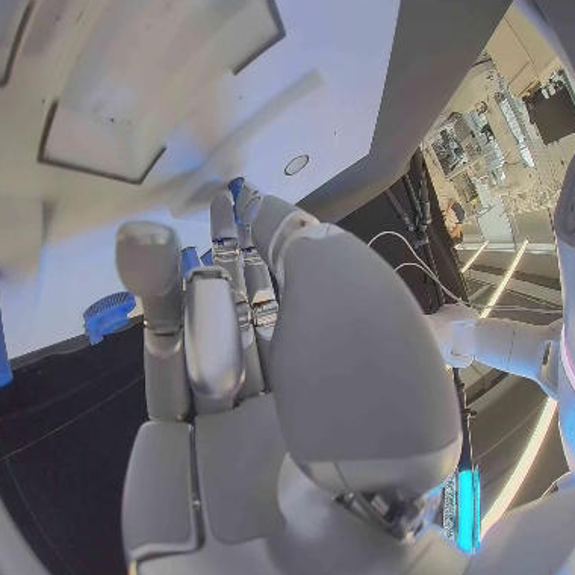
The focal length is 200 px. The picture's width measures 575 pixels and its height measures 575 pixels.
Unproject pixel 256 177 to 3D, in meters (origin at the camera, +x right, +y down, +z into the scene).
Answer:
(-0.023, -0.063, 0.137)

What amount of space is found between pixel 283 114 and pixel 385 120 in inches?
4.96

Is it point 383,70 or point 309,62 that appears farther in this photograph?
point 383,70

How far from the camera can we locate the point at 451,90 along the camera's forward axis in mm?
145

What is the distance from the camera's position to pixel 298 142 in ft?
0.421

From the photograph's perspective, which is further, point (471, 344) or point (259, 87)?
point (471, 344)

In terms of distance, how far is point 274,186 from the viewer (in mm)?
166

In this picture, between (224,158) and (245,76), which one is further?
(224,158)

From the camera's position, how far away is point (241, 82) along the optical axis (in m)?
0.065

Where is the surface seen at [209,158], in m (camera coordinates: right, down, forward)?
(-0.043, -0.055, 0.096)

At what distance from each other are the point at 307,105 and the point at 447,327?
1.457 feet

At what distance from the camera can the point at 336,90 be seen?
0.314 feet

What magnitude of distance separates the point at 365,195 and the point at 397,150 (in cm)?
22.7

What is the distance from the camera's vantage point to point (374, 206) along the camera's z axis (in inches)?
24.54

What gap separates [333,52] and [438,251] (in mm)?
1518

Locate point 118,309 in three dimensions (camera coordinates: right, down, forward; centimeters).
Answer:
(-17.7, 2.1, 17.3)

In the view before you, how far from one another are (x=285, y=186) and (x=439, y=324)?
39.6 centimetres

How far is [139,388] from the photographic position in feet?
2.172

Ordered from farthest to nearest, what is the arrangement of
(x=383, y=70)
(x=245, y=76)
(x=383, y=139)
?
(x=383, y=139), (x=383, y=70), (x=245, y=76)

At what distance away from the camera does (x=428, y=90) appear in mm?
132

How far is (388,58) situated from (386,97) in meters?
0.044

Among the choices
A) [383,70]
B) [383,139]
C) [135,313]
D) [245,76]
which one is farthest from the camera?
[135,313]

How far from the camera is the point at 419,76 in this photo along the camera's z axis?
0.108m
